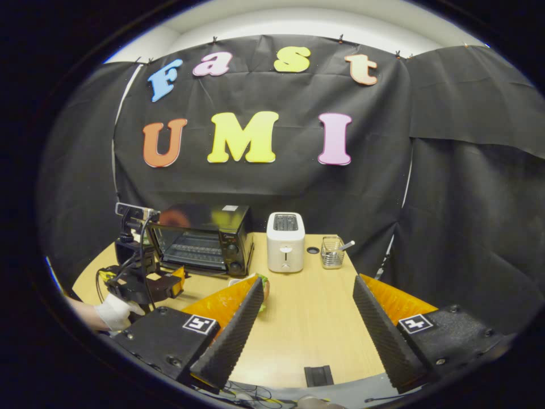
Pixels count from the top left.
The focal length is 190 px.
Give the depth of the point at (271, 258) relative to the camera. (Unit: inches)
22.5 in

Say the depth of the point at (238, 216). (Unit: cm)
60.9 cm

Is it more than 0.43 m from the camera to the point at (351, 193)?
Yes

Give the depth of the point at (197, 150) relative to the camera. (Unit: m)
0.898 m

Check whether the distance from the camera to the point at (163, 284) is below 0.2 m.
No

